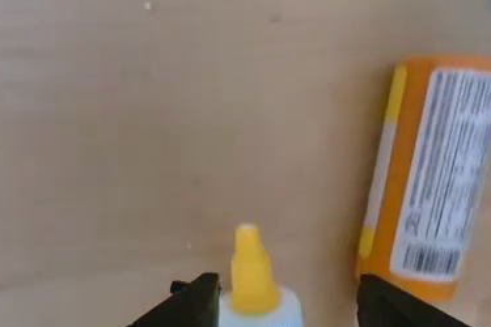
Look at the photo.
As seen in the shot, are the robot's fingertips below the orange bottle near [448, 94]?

yes

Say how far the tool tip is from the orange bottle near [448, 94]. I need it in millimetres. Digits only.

74

